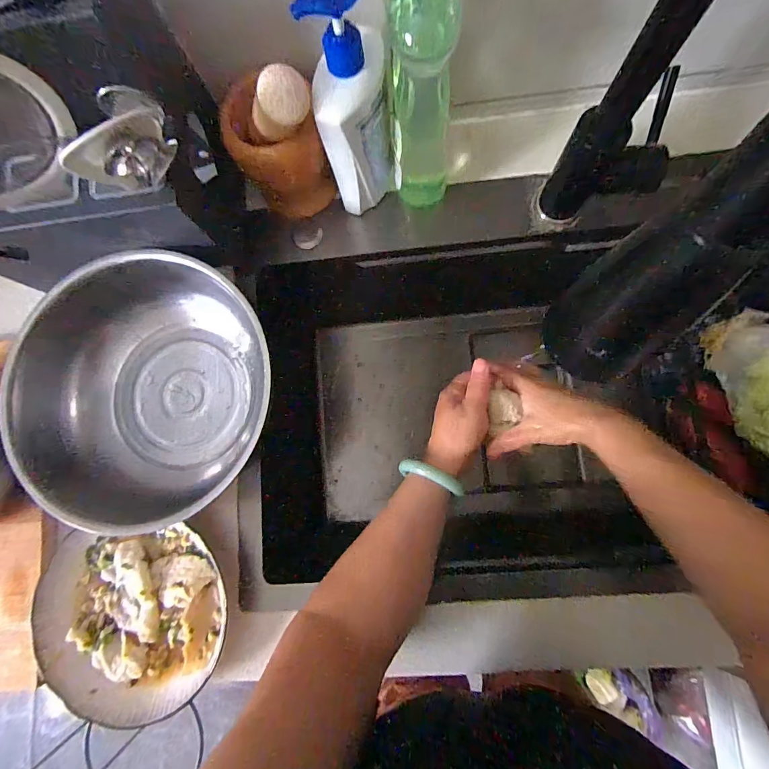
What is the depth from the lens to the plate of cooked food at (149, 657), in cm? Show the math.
Opposite edges: (132, 537), (132, 729)
Physical size parallel to the image plane ≈ 19.6 cm
Apparent size = 729 - 537 = 192 px
Focal length ≈ 380 px
Depth = focal length · physical size / apparent size = 380 · 19.6 / 192 = 38.8 cm
